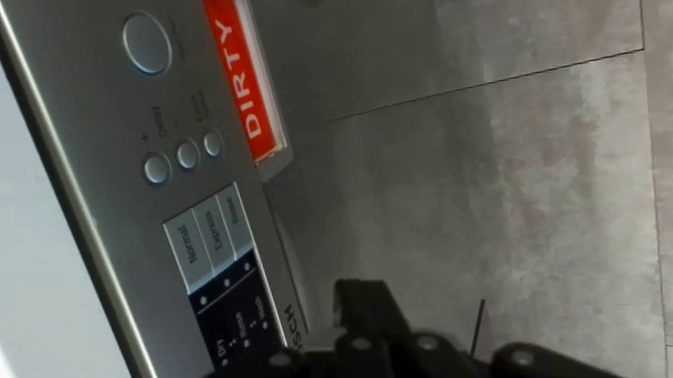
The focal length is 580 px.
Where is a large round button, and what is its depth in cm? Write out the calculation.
Location: (147, 44)
Edge pixels: (137, 12), (157, 74)
Size in pixels = √((157 − 137)² + (74 − 12)²) = 65 px
Physical size ≈ 2.2 cm
Distance = focal length × physical size / size in pixels = 580 × 2.2 / 65 = 19.6 cm
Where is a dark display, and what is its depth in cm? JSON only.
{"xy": [236, 314], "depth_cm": 23.9}
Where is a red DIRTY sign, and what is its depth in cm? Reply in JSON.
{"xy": [243, 78], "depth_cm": 27.3}
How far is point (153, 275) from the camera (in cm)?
20.4
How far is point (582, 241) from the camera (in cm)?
89.2
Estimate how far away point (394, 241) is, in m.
0.989
